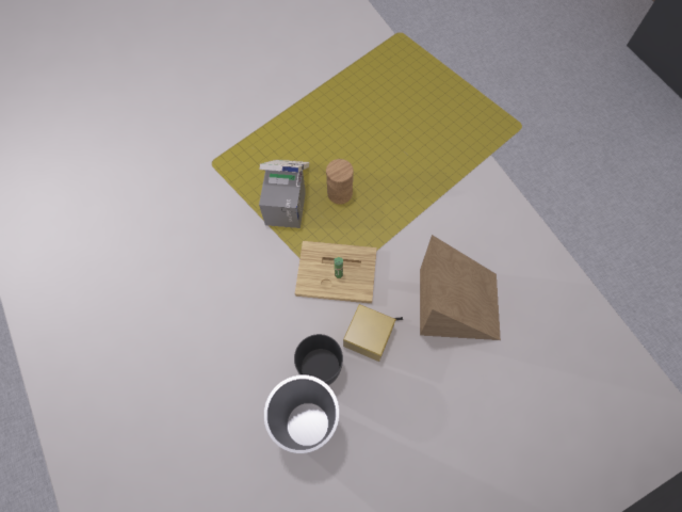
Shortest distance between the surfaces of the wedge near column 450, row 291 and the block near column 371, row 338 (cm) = 4
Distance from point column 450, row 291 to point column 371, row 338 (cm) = 12
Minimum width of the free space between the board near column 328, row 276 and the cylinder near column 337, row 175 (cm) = 7
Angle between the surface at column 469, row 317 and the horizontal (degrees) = 45
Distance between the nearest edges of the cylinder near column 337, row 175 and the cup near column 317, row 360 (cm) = 23
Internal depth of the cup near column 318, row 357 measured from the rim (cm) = 6
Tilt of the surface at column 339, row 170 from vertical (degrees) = 90
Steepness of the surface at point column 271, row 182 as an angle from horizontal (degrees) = 0
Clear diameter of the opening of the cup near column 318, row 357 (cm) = 6
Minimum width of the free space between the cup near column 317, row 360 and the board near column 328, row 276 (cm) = 7
